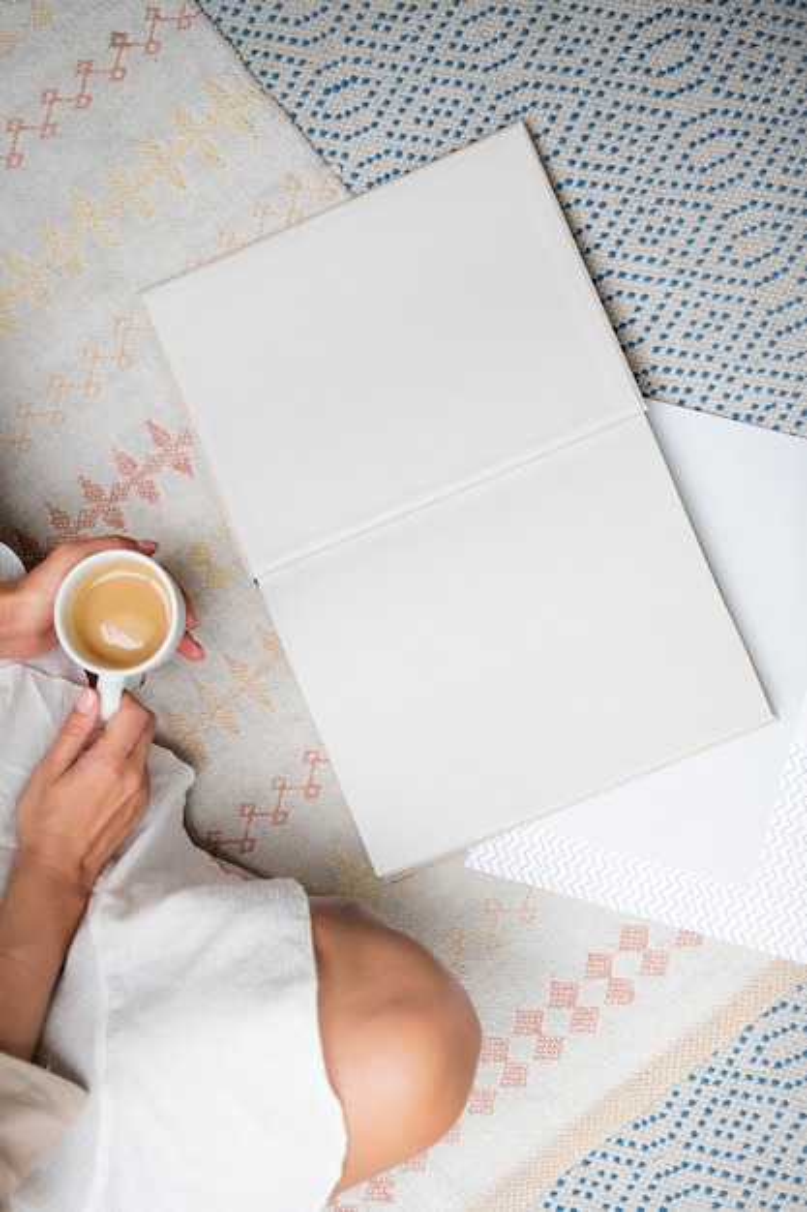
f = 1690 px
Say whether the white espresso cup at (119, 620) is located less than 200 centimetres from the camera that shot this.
yes
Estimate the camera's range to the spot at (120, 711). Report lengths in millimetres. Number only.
1092
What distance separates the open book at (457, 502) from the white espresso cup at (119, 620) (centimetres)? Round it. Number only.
25
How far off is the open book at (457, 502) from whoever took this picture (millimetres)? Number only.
1159
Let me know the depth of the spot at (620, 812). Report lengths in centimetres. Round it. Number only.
117
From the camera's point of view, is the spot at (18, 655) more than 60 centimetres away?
yes
